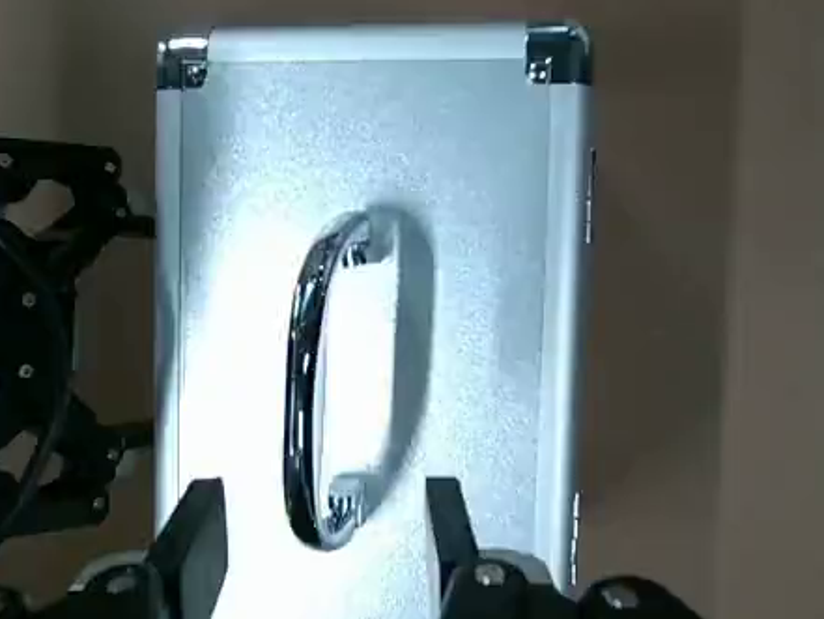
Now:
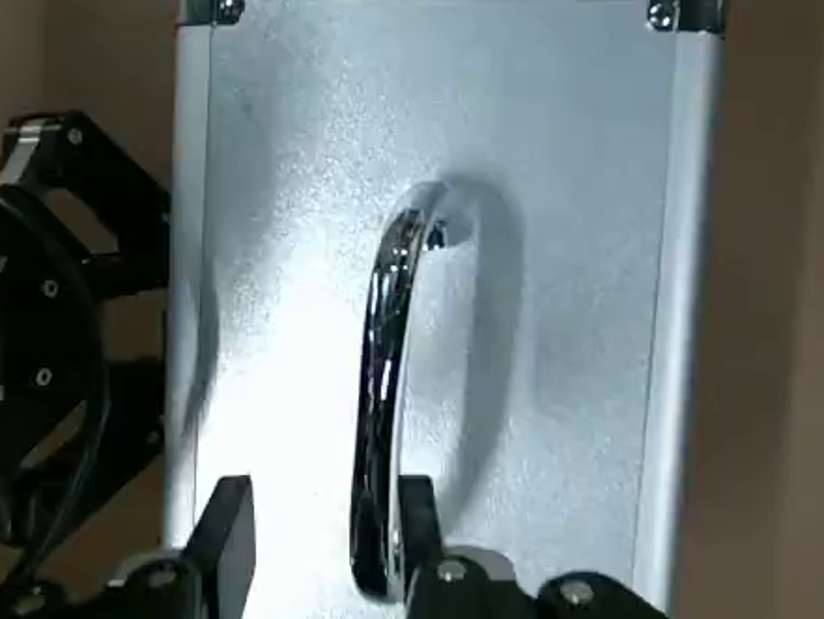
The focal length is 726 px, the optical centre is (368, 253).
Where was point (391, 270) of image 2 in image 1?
[311, 282]
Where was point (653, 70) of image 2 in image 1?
[531, 116]
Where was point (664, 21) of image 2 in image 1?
[540, 75]
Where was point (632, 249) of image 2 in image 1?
[523, 262]
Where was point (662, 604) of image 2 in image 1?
[559, 557]
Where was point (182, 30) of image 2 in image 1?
[159, 93]
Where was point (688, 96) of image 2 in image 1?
[563, 136]
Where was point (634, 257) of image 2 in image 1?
[524, 268]
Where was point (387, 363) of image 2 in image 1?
[308, 356]
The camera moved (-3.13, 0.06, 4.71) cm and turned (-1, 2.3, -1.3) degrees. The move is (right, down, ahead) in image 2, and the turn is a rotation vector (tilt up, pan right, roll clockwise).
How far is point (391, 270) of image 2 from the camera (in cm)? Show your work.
In image 1: (311, 282)
Lens distortion: small
Without the rotation = (311, 282) rotated by (1, -2.3, 1.3) degrees = (281, 268)
Disparity in x = 281 - 391 = -110 px
Pixels from centre = 281 - 368 = -87 px
Depth = (focal length · move right - pixels from centre · move ahead) / disparity = (726 · (-3.13) - (-87) · 4.71) / (-110) = (-2272.38 - (-409.77)) / (-110) = -1862.61 / (-110) = 16.9 cm
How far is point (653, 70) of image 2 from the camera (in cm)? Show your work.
In image 1: (531, 116)
Lens distortion: small
Without the rotation = (531, 116) rotated by (1, -2.3, 1.3) degrees = (504, 107)
Disparity in x = 504 - 653 = -149 px
Pixels from centre = 504 - 368 = 136 px
Depth = (focal length · move right - pixels from centre · move ahead) / disparity = (726 · (-3.13) - 136 · 4.71) / (-149) = (-2272.38 - 640.56) / (-149) = -2912.94 / (-149) = 19.5 cm
